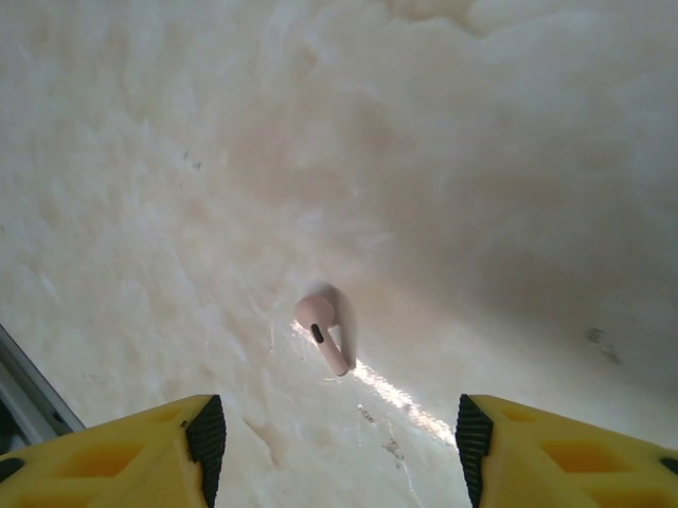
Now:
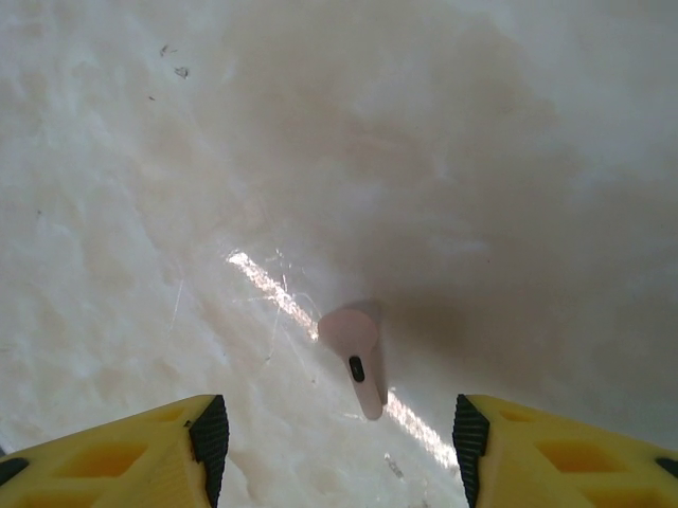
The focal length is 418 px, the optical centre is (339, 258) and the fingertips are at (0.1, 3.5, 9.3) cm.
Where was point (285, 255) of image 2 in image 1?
[271, 270]
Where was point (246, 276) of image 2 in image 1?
[249, 291]
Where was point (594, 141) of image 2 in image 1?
[441, 150]
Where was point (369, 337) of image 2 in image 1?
[327, 312]
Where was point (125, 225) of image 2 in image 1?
[173, 274]
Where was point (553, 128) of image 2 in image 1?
[416, 148]
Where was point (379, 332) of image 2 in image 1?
[337, 310]
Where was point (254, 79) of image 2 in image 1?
[238, 161]
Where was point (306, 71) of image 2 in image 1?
[267, 149]
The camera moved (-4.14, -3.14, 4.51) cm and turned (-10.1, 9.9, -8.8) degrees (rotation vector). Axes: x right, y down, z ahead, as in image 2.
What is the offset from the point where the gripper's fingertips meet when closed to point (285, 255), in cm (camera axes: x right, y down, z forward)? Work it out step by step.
In image 1: (271, 270)
Lens distortion: small
Without the rotation = (271, 270) rotated by (10.1, -9.9, 8.8) degrees = (197, 178)
Disparity in x = 197 − 285 = -88 px
Pixels from centre = 197 − 339 = -142 px
Depth = (focal length × move right − pixels from centre × move ahead) ÷ disparity = (418 × (-4.14) − (-142) × 4.51) ÷ (-88) = (-1730.52 − (-640.42)) ÷ (-88) = -1090.1 ÷ (-88) = 12.4 cm
Right of the camera = (x − centre x) × depth ÷ focal length = (285 − 339) × 12.4 ÷ 418 = -1.6 cm
Down from the camera = (y − centre y) × depth ÷ focal length = (255 − 258) × 12.4 ÷ 418 = -0.1 cm
Offset = (right, down, depth) − fingertips = (-1.6, -0.1, 12.4) − (0.1, 3.5, 9.3) = (-1.7, -3.6, 3.1) cm
If I closed now, would that point be between the fingertips? no
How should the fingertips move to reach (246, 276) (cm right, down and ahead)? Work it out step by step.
In image 1: (249, 291)
Lens distortion: small
Without the rotation = (249, 291) rotated by (10.1, -9.9, 8.8) degrees = (171, 196)
Disparity in y = 196 − 276 = -80 px
Pixels from centre = 196 − 258 = -62 px
Depth = (focal length × move down − pixels from centre × move ahead) ÷ disparity = (418 × (-3.14) − (-62) × 4.51) ÷ (-80) = (-1312.52 − (-279.62)) ÷ (-80) = -1032.9 ÷ (-80) = 12.9 cm
Right of the camera = (x − centre x) × depth ÷ focal length = (246 − 339) × 12.9 ÷ 418 = -2.9 cm
Down from the camera = (y − centre y) × depth ÷ focal length = (276 − 258) × 12.9 ÷ 418 = 0.6 cm
Offset = (right, down, depth) − fingertips = (-2.9, 0.6, 12.9) − (0.1, 3.5, 9.3) = (-3.0, -2.9, 3.6) cm
If I closed now, would that point be between the fingertips? no
